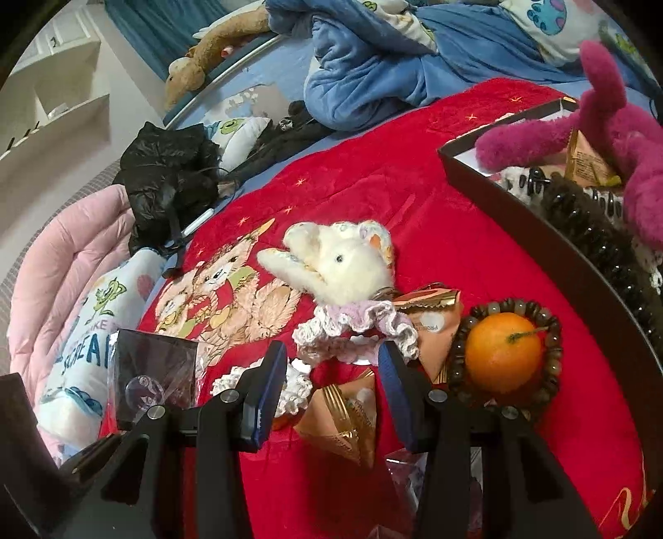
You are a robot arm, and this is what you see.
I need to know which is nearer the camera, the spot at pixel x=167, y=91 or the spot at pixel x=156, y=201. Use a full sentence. Looking at the spot at pixel x=167, y=91 and the spot at pixel x=156, y=201, the camera sits closer to the spot at pixel x=156, y=201.
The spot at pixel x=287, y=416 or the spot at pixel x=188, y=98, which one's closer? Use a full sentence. From the camera's viewpoint, the closer of the spot at pixel x=188, y=98 and the spot at pixel x=287, y=416 is the spot at pixel x=287, y=416.
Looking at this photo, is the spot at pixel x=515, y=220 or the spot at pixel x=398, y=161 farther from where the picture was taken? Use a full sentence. For the spot at pixel x=515, y=220 versus the spot at pixel x=398, y=161, the deeper object is the spot at pixel x=398, y=161.
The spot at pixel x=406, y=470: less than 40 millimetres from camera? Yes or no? no
